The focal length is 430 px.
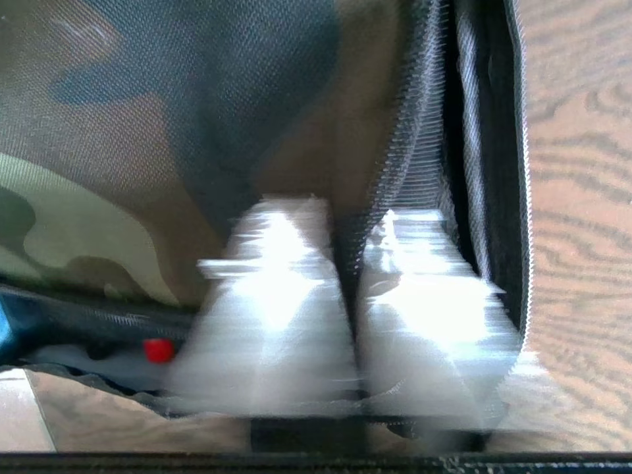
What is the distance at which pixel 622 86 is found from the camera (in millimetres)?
259

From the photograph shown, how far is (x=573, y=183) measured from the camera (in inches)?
10.98

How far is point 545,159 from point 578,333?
0.400 ft

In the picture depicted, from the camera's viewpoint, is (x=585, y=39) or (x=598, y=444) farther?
(x=598, y=444)

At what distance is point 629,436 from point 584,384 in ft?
0.151

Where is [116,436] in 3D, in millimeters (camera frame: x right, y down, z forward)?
(-235, 234, 491)

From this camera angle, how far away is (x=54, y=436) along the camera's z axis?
531mm

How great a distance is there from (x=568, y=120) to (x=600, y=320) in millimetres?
134

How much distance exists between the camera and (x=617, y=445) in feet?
1.012

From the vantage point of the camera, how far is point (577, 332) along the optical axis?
0.298 m

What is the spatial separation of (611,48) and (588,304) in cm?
16.1

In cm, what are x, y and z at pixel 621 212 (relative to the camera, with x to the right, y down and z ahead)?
(19.2, -1.6, 27.4)

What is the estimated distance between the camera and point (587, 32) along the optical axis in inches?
10.18

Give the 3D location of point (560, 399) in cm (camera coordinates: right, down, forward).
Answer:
(17.6, 11.7, 31.2)

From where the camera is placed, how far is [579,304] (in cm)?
29.4

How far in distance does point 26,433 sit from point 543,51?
701 millimetres

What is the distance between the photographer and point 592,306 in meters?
0.292

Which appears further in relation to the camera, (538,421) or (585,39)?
(538,421)

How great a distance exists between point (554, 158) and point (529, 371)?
15.3 centimetres

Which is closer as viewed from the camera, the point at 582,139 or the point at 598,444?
the point at 582,139

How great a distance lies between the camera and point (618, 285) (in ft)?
0.929
